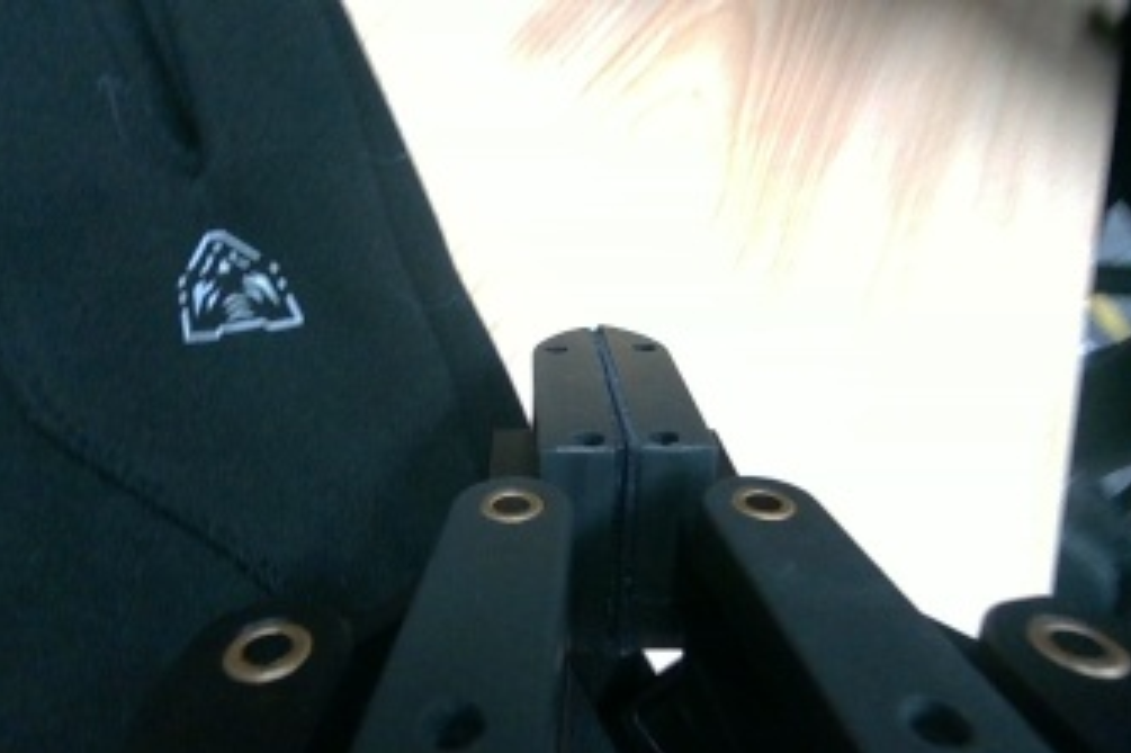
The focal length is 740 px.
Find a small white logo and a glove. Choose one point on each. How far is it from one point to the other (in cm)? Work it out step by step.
Small white logo: at (238, 288), depth ≈ 10.2 cm
Glove: at (82, 440), depth ≈ 9.0 cm
Difference in the image plane ≈ 2.5 cm
Depth difference = 10.2 − 9.0 = 1.2 cm
Straight-line distance = √(difference in the image plane² + depth difference²) = √(2.5² + 1.2²) = 2.8 cm
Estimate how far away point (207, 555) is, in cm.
9.2
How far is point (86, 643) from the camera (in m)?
0.09
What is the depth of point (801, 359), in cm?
15.1
